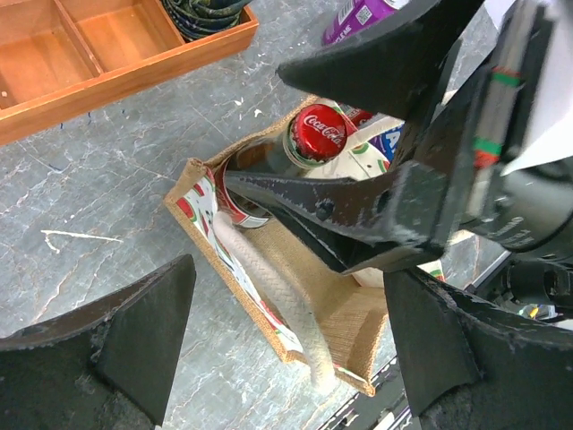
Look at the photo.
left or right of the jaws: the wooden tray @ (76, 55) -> Left
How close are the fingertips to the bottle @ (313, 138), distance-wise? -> 56 mm
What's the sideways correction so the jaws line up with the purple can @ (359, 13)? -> 81 mm to the right
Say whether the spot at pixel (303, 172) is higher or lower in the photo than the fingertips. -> Higher
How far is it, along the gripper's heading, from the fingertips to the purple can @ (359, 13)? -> 342 mm
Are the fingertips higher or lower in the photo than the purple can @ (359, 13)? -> Lower
